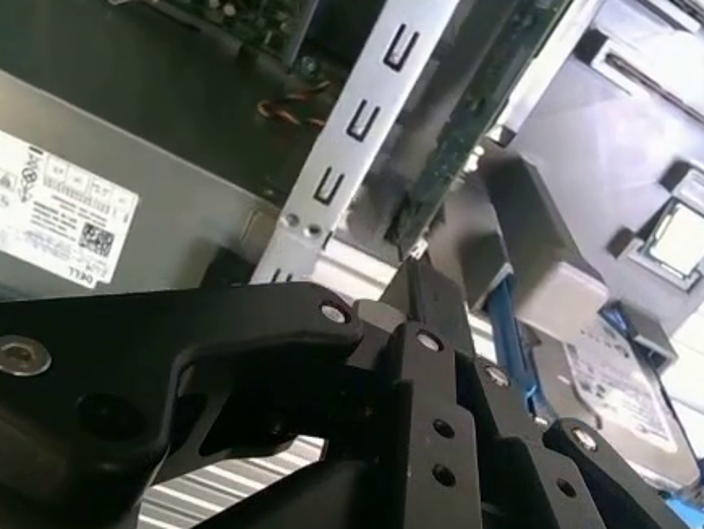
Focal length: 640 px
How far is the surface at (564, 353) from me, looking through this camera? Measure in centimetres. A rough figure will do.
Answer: 31 cm
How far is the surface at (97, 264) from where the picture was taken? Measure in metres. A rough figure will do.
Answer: 0.23 m
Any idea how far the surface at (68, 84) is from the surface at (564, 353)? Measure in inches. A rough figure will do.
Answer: 10 in
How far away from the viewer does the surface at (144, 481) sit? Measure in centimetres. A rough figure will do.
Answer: 7 cm
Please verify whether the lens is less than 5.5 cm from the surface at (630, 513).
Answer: no
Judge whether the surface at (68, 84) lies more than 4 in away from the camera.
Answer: yes
